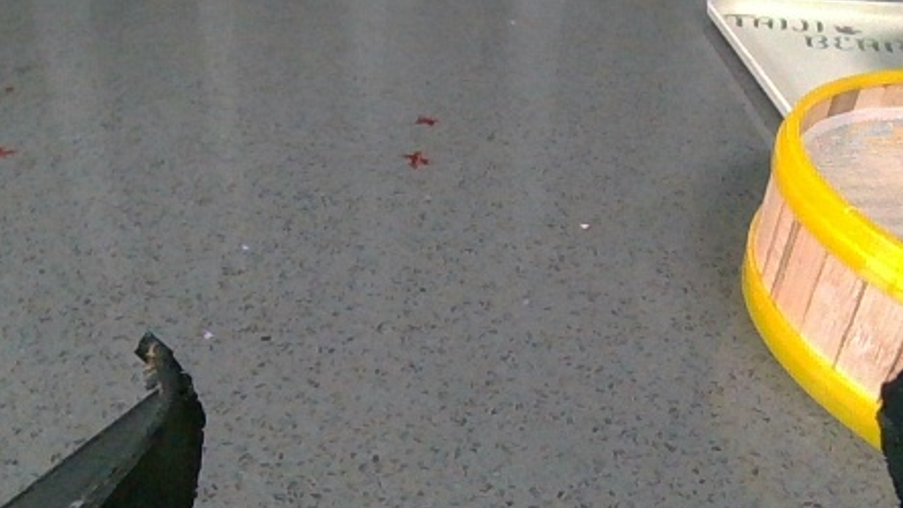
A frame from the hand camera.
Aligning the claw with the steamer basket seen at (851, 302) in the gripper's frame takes 12 cm to the right and 8 cm down.
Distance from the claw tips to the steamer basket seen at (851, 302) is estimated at 19 cm.
